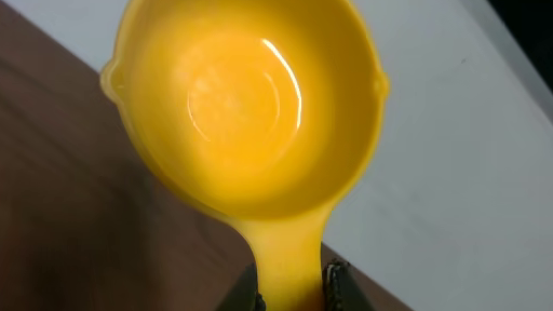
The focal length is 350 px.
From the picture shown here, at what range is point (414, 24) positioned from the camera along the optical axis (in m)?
0.378

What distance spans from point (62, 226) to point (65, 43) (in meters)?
0.244

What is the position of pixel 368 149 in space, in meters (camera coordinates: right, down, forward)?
(0.024, -0.002, 0.092)

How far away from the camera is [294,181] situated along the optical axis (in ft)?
0.332

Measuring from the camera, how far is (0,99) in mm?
345

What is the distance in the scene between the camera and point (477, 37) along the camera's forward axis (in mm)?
376

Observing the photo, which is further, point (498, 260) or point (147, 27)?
point (498, 260)

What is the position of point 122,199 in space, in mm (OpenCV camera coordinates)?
(-157, 45, 369)

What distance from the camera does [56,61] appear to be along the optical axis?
1.388 ft

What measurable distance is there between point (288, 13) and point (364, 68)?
27mm

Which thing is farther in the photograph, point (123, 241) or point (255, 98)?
point (123, 241)

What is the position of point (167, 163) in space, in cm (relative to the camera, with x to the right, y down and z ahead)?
(-2.6, 0.2, 8.7)

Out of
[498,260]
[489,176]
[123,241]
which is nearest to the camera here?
[123,241]

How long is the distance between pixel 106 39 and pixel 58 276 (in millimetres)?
277

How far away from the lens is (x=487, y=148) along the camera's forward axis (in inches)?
17.55

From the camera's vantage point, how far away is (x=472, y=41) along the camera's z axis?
379mm

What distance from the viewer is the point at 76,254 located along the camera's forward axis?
30.4 centimetres

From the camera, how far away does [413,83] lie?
0.412 m

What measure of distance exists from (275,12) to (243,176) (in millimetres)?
48

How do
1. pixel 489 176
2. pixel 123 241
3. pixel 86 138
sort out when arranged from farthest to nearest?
pixel 489 176 > pixel 86 138 > pixel 123 241

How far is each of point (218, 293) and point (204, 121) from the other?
0.318 meters

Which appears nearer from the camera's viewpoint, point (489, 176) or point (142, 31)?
point (142, 31)

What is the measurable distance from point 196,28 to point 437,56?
0.367m
